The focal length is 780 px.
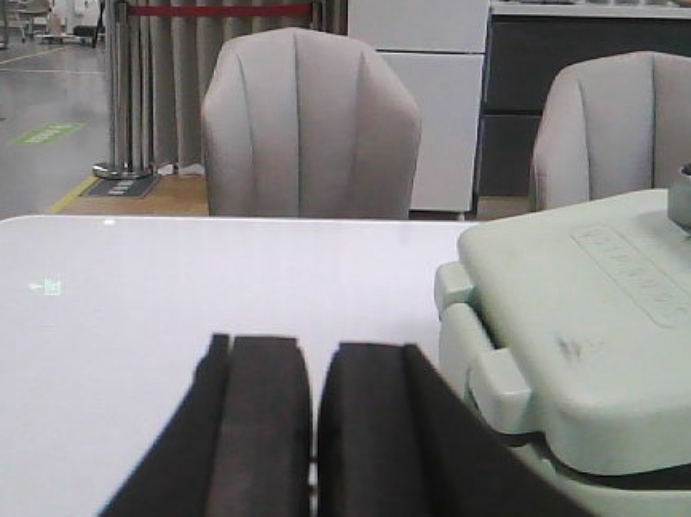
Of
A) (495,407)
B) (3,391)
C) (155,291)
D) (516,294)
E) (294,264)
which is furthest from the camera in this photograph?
(294,264)

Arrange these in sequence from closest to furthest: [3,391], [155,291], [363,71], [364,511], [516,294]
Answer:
[364,511]
[516,294]
[3,391]
[155,291]
[363,71]

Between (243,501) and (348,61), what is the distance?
5.627ft

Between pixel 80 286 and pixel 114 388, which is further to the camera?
pixel 80 286

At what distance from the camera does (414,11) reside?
3.155 metres

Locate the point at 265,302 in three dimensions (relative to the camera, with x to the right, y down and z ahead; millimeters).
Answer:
(-70, 38, 687)

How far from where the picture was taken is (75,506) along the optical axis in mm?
423

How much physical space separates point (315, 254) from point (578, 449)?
0.476m

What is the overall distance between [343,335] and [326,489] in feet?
1.779

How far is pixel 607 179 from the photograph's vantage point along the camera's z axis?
1.378 metres

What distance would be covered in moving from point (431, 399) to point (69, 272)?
0.696m

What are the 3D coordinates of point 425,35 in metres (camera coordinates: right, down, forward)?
(0.328, -0.916, 3.185)

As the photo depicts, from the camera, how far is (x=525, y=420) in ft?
1.261

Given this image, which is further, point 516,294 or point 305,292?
point 305,292

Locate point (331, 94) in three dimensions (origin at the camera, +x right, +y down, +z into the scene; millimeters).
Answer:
(-32, -366, 1731)

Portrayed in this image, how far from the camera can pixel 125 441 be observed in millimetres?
482

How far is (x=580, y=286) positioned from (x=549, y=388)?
0.096m

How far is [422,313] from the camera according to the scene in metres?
0.678

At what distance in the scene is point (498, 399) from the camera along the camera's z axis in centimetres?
38.8

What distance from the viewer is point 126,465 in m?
0.459

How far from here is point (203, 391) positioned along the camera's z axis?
9.9cm

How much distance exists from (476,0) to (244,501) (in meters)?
3.265

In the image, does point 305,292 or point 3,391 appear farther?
point 305,292
